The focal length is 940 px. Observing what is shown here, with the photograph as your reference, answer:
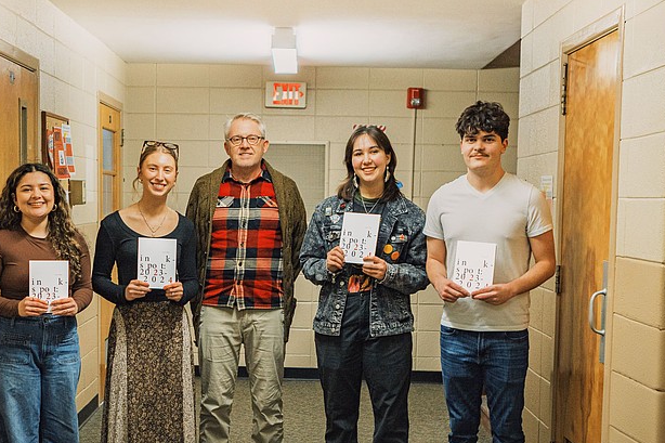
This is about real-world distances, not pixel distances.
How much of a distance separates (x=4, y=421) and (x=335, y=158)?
4.27 meters

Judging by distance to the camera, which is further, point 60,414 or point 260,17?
point 260,17

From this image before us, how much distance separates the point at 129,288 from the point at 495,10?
8.53 ft

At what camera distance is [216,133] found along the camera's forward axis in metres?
7.19

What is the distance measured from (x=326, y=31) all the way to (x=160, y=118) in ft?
6.53

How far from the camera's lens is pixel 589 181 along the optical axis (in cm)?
360

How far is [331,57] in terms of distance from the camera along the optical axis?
22.3 ft

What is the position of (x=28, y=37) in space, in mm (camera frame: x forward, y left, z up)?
(4368, 1423, 862)

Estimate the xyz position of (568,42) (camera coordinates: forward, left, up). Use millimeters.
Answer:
(3887, -938, 710)

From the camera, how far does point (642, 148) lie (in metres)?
3.03

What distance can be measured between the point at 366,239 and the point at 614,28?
113cm

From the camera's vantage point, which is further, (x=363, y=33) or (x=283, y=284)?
(x=363, y=33)

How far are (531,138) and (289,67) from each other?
8.07ft

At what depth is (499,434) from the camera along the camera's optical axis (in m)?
3.48

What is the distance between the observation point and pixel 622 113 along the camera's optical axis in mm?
3228

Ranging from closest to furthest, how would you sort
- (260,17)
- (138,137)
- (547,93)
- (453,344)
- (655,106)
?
(655,106)
(453,344)
(547,93)
(260,17)
(138,137)

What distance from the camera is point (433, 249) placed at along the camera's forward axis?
11.9 ft

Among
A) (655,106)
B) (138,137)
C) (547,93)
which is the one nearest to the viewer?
(655,106)

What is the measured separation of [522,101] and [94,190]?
8.76 feet

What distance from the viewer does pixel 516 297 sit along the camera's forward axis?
3414mm

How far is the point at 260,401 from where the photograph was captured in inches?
149

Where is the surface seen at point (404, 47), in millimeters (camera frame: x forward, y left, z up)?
(6228, -461, 1126)

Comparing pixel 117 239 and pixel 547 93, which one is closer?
pixel 117 239
